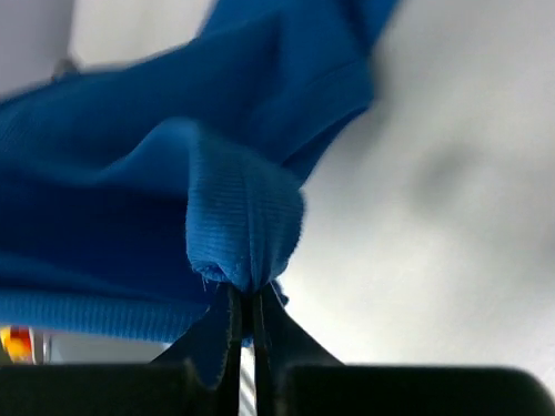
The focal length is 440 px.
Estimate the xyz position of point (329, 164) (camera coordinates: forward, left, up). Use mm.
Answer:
(287, -33, 28)

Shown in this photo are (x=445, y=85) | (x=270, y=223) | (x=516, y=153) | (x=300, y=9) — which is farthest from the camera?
(x=300, y=9)

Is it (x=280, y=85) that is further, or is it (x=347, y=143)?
(x=347, y=143)

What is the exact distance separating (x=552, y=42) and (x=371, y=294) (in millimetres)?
157

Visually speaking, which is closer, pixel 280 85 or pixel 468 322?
pixel 468 322

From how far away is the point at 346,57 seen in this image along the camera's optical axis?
0.250m

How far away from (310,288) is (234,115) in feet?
0.445

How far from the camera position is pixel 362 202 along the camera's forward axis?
0.886 ft

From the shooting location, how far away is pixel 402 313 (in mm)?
255

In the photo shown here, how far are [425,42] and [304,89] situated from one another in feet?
0.220

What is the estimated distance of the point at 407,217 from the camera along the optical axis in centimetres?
24.9

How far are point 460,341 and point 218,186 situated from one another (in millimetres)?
169

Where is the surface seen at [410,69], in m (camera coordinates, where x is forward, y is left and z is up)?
(0.243, -0.072, 0.075)

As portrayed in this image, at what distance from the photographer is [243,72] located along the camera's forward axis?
0.784ft

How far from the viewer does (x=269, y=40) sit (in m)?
0.249

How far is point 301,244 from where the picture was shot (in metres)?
0.309

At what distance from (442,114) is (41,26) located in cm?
61.0

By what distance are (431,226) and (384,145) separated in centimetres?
5.4

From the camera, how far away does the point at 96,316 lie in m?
0.141

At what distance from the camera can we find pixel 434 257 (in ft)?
0.784

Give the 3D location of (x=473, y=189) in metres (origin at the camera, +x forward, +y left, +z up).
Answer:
(0.223, -0.098, 0.009)

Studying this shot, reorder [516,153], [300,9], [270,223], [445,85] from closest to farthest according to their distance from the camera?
[270,223], [516,153], [445,85], [300,9]

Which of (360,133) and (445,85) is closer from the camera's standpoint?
(445,85)
